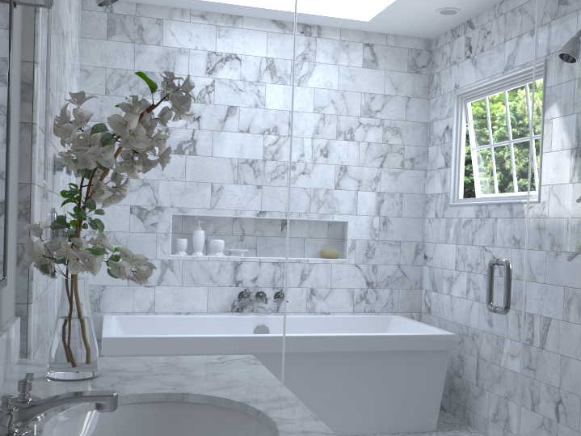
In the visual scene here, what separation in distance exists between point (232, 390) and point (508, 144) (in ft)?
17.2

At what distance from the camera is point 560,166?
18.7 feet

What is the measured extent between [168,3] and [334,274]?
3136 mm

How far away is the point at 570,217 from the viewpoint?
546 centimetres

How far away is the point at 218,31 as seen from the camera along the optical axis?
23.2 feet

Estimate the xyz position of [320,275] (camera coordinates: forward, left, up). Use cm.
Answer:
(616, -26, -50)

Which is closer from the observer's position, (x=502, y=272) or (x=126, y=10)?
(x=502, y=272)

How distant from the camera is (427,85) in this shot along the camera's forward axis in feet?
23.4

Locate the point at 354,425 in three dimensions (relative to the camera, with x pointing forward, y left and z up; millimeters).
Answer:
(5077, -458, -1493)

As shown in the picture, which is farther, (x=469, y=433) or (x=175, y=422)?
(x=469, y=433)

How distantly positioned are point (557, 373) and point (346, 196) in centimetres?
244

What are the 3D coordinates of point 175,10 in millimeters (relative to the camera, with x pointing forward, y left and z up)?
(7142, 1110, 2016)

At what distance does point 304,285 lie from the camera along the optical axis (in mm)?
6113

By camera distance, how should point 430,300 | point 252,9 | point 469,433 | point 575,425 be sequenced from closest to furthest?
point 575,425 < point 469,433 < point 430,300 < point 252,9

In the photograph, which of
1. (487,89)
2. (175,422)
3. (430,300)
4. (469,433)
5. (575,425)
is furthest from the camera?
(487,89)

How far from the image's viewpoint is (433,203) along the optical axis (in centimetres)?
654

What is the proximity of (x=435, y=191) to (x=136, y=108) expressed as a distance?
5.24 m

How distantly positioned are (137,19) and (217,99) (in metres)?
1.16

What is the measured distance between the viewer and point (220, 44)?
7031 mm

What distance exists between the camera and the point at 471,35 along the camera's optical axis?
6.94 m

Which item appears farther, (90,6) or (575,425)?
(90,6)

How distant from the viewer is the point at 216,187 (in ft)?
21.1

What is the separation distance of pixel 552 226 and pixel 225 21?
12.1 ft
